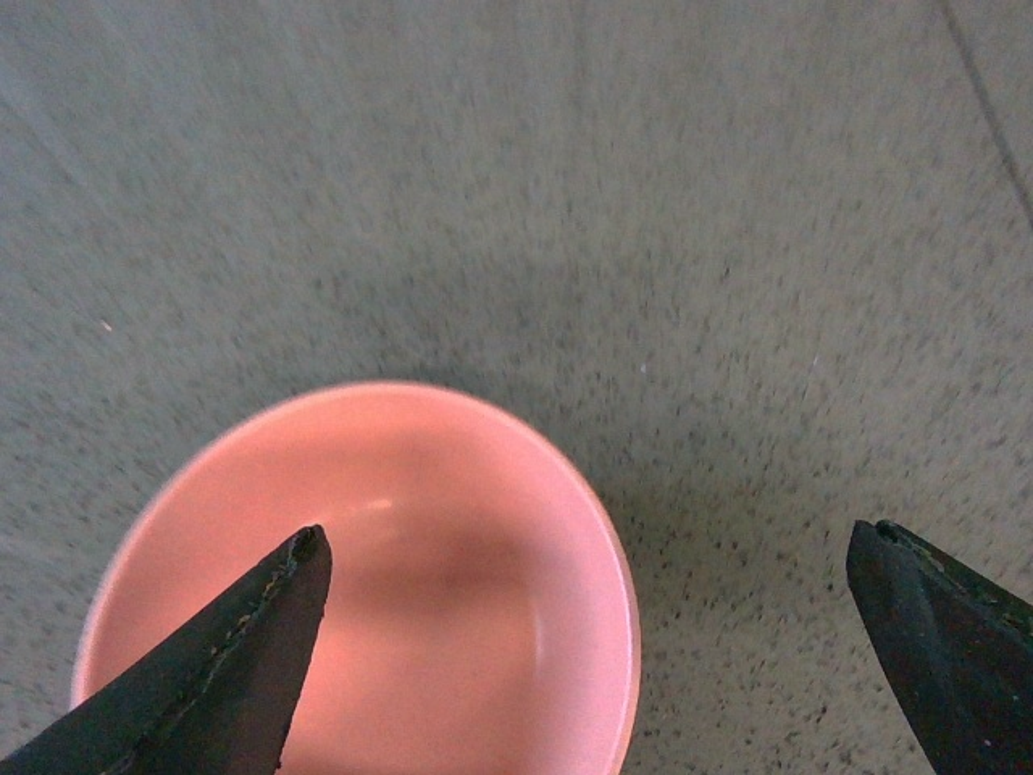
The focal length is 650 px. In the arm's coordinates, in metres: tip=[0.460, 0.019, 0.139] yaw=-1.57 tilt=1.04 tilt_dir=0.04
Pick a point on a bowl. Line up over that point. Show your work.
Bowl: at (404, 485)
Where the gripper would land: (564, 640)
Error right in the picture ≈ -0.050 m
Error up in the picture ≈ 0.045 m
Picture right, in the arm's axes = (cos(yaw), sin(yaw)) = (cos(-1.57), sin(-1.57)) = (0.001, -1.000)
Picture up, in the arm's axes = (-sin(yaw), cos(yaw)) = (1.000, 0.001)
Move = error right * picture right + error up * picture up = -0.050 * (0.001, -1.000) + 0.045 * (1.000, 0.001) = (0.045, 0.050) m
New position = tip + move = (0.460, 0.019) + (0.045, 0.050) = (0.505, 0.069) m
Distance to move = sqrt(0.045^2 + 0.050^2) = 0.067 m
Already lined up (within 0.02 m)? 0.067 >= 0.02, so no
